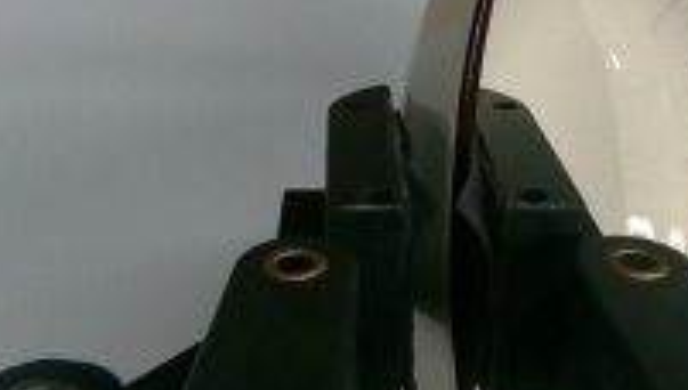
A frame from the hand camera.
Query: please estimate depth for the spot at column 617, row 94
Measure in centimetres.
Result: around 19.8 cm
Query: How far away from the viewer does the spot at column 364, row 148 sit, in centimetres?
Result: around 9.8 cm
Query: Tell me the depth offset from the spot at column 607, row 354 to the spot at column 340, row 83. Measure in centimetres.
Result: around 18.7 cm
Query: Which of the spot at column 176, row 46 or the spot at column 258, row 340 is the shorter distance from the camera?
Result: the spot at column 258, row 340
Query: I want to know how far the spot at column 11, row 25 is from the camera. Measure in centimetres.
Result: around 20.4 cm
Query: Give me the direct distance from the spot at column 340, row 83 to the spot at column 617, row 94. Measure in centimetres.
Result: around 9.5 cm
